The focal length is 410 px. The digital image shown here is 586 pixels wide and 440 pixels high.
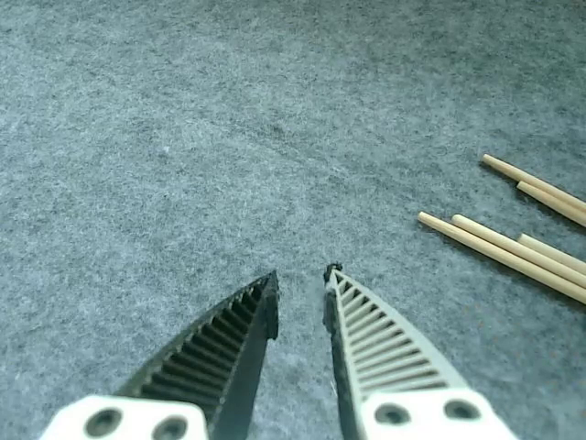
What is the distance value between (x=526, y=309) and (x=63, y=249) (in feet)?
0.680

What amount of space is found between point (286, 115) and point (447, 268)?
0.117m

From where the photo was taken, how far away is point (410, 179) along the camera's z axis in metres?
0.208

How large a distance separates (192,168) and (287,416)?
126 mm

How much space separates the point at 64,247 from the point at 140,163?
2.16 inches

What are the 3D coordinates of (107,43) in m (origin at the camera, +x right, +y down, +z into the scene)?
(-0.116, -0.111, 0.261)

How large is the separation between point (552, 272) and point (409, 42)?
0.519 ft

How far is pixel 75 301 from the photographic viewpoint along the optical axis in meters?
0.180

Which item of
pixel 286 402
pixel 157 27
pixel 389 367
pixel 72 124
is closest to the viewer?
pixel 389 367

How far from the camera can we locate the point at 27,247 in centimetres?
19.3

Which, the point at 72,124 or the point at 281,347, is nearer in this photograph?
the point at 281,347

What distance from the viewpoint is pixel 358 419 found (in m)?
0.075

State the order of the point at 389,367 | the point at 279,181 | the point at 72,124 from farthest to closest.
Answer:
the point at 72,124
the point at 279,181
the point at 389,367

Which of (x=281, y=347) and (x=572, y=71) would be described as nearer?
(x=281, y=347)

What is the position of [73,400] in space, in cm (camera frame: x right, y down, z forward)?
(-8.5, 7.0, 16.1)

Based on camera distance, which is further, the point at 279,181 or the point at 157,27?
the point at 157,27

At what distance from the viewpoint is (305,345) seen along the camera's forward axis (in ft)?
0.557

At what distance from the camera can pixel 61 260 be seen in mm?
190

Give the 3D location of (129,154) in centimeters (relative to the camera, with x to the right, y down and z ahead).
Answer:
(-8.6, -3.4, 21.8)

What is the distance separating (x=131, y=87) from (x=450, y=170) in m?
0.184

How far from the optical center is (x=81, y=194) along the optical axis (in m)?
0.206

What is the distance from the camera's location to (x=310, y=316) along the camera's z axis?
175 millimetres

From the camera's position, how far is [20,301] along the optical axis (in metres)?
0.181
